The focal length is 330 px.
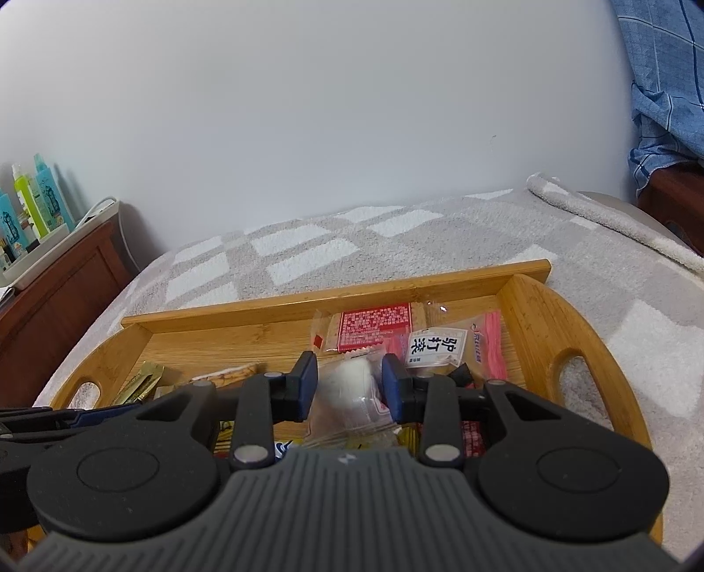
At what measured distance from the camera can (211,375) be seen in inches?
8.22

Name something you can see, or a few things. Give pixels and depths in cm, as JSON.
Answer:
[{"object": "red packet", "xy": [374, 328], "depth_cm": 20.3}, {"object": "pink-and-white packet", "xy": [445, 346], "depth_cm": 15.7}, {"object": "white sweet", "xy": [352, 387], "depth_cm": 13.1}]

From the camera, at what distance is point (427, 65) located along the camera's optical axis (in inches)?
14.81

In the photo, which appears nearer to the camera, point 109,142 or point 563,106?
point 563,106

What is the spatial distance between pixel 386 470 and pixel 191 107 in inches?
22.59

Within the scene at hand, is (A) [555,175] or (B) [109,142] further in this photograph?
(B) [109,142]

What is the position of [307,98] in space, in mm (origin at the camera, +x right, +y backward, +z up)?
(-62, -426, 270)

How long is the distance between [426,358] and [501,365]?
0.039 metres

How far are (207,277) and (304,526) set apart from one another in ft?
1.244

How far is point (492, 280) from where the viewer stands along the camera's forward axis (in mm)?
205

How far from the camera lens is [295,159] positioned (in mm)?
484

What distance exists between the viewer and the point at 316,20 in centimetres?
35.3

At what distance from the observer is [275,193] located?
52.1cm

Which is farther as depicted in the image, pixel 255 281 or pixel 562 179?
pixel 562 179

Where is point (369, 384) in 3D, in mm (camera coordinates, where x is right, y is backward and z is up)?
(8, -131, -42)

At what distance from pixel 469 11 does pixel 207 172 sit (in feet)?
1.616

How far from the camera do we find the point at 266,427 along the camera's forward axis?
6.7cm

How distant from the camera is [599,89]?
33.0cm
